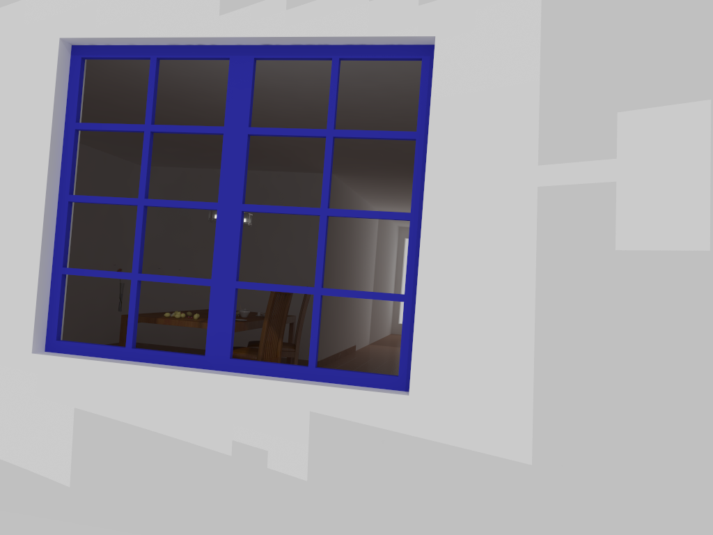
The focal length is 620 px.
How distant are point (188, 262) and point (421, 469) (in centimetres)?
641

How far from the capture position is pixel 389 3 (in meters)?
2.51

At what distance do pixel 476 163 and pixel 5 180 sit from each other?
6.94ft

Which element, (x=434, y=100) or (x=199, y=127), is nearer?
(x=434, y=100)

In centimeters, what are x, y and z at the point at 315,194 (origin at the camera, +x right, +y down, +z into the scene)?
(-52, -94, 794)

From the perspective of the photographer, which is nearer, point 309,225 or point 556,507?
point 556,507

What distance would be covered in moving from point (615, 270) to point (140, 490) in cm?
213

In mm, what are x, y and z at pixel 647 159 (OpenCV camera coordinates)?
(1079, -402, 2291)

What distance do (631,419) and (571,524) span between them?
450mm

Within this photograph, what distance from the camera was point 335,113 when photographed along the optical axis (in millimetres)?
2625

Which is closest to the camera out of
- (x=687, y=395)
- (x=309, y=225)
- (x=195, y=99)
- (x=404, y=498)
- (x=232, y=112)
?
(x=687, y=395)

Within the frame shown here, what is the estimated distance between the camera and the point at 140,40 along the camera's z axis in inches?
108

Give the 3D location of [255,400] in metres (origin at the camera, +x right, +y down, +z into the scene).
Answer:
(-0.42, 0.55, 2.55)

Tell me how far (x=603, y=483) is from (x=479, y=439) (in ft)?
1.54

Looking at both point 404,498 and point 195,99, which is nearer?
point 404,498

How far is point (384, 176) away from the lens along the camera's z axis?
7822 mm

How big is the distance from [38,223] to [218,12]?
1.24 m

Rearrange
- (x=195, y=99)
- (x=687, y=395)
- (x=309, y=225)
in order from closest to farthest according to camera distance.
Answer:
(x=687, y=395) → (x=195, y=99) → (x=309, y=225)

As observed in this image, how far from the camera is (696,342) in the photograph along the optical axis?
87.9 inches

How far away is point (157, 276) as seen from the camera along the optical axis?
2.75 meters

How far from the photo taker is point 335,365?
832cm

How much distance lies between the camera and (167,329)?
8269 millimetres

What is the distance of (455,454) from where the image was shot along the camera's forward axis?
7.83 feet
